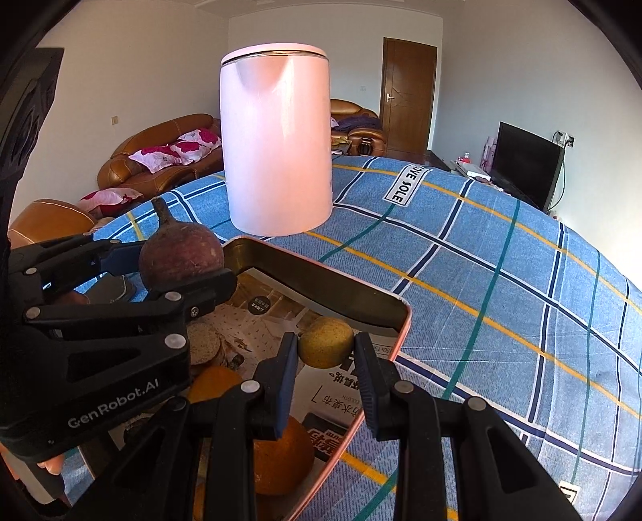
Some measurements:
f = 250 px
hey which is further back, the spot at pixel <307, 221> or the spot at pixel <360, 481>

The spot at pixel <307, 221>.

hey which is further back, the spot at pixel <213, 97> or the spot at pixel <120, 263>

The spot at pixel <213, 97>.

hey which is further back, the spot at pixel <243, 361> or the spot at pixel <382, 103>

The spot at pixel <382, 103>.

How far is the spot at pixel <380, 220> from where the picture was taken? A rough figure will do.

12 inches.

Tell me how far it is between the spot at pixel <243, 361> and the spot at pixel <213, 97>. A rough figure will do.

170 inches.

